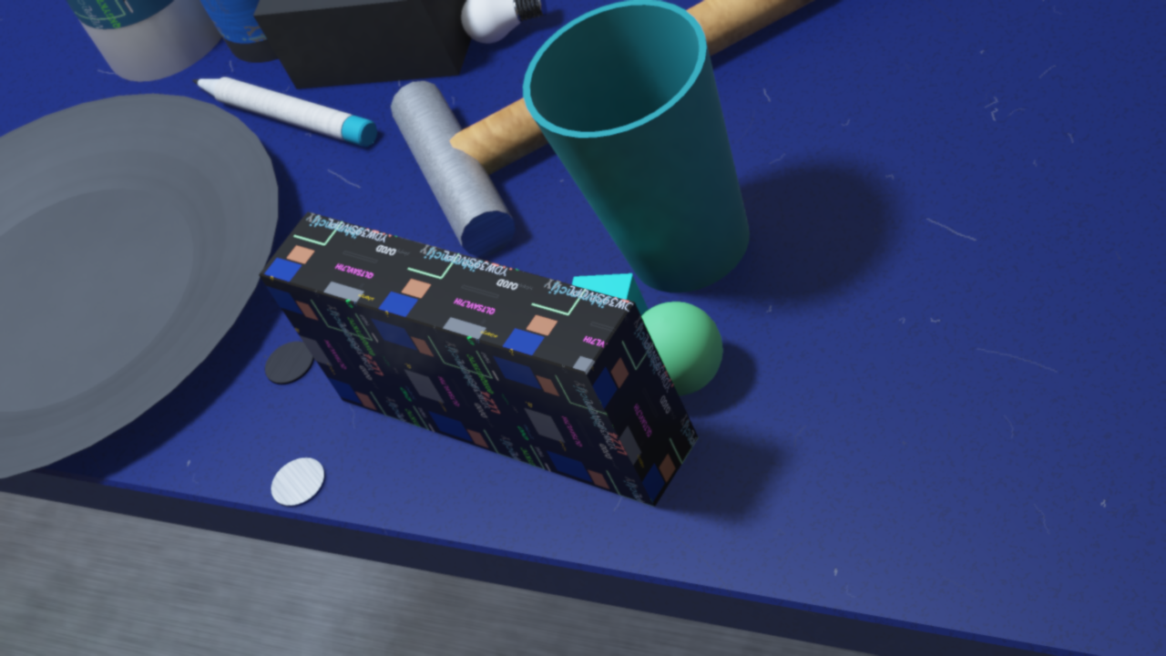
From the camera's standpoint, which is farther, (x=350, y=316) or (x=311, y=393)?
(x=311, y=393)

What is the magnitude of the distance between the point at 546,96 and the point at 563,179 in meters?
0.12

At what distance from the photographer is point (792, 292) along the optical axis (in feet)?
2.99

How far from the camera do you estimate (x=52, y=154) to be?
112.3cm

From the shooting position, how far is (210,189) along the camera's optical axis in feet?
3.50

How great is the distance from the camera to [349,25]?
41.85 inches

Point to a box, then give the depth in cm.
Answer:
(485,354), 83.0 cm

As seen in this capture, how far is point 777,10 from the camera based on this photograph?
3.313ft

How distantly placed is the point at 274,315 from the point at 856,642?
34.4cm

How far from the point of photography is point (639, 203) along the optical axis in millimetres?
878

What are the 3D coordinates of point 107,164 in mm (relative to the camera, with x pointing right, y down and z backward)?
(-252, -87, -1110)

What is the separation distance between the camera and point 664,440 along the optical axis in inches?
33.59

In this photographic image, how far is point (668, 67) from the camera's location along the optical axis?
90.6 cm

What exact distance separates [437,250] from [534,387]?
0.08m

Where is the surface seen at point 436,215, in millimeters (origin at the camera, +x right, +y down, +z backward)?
(-71, -54, -1015)

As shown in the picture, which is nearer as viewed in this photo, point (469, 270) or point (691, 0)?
point (469, 270)

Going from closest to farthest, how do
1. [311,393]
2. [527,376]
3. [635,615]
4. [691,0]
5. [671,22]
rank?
1. [527,376]
2. [671,22]
3. [311,393]
4. [691,0]
5. [635,615]

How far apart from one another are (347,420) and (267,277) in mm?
91
